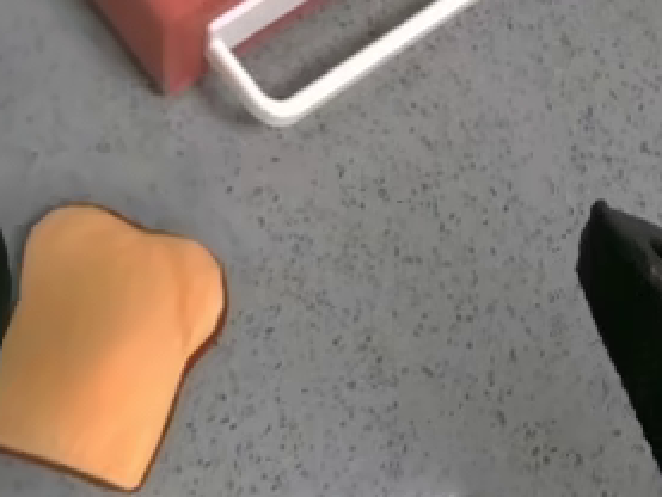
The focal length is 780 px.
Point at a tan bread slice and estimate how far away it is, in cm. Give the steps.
Position in the image: (120, 292)
Opposite edges: (63, 467), (140, 231)
Span in pixels = sqrt((140 - 63)^2 + (467 - 231)^2) = 248 px
Real span: about 10.9 cm
Distance = focal length * real span / span in pixels = 780 * 10.9 / 248 = 34.3 cm
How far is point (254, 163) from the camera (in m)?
0.389
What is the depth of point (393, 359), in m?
0.375
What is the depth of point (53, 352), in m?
0.339
